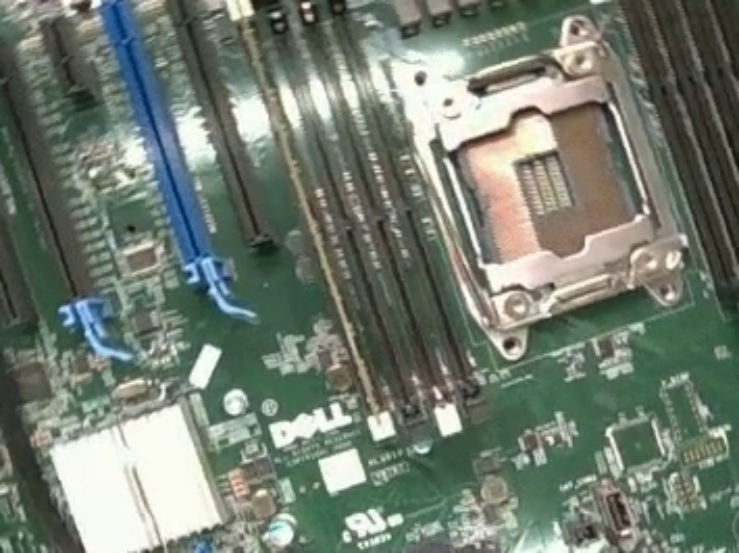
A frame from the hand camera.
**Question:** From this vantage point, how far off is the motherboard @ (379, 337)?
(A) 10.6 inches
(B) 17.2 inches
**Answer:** A

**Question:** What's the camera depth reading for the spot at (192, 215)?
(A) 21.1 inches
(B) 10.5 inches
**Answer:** B

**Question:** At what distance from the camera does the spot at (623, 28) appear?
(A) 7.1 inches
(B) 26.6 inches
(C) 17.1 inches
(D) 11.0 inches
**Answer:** D

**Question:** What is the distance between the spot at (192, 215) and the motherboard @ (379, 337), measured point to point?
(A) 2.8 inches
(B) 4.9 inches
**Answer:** A

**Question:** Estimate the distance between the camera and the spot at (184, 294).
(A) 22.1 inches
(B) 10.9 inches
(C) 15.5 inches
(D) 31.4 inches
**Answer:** B

